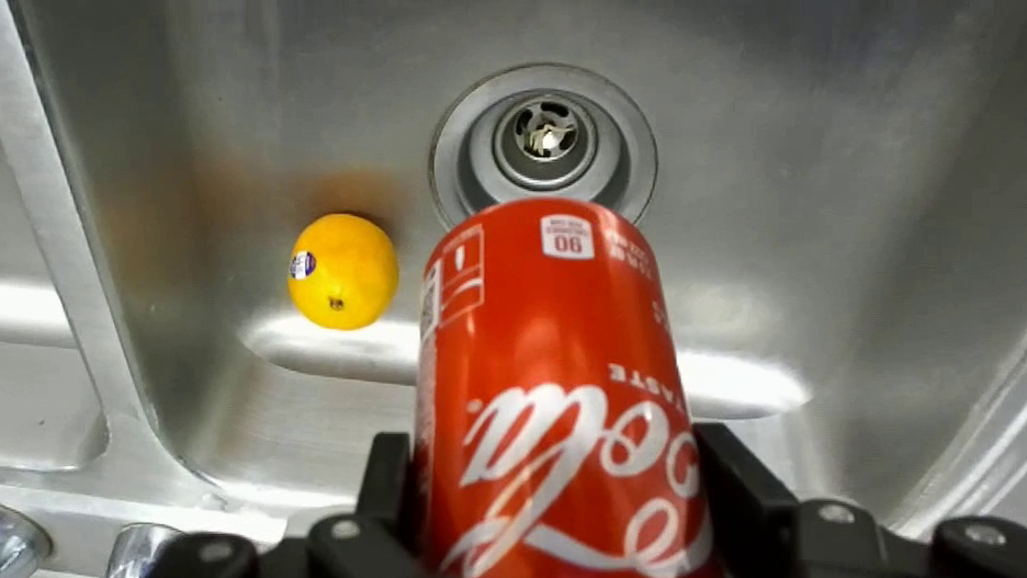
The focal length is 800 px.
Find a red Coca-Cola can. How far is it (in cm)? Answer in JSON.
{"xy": [555, 460], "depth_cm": 13.2}
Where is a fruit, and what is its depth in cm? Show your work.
Position in the image: (341, 281)
Endpoints: (342, 214), (342, 329)
Size in pixels = 329 − 214 = 115 px
Physical size ≈ 6.1 cm
Distance from the camera = focal length × physical size / size in pixels = 800 × 6.1 / 115 = 42.4 cm
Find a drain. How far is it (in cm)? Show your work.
Position in the image: (546, 133)
Endpoints: (434, 147), (653, 140)
Size in pixels = √((653 − 434)² + (147 − 140)²) = 219 px
Physical size ≈ 10.8 cm
Distance from the camera = focal length × physical size / size in pixels = 800 × 10.8 / 219 = 39.5 cm
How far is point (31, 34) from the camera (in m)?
0.27
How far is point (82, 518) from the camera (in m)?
0.46
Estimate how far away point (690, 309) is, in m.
0.44
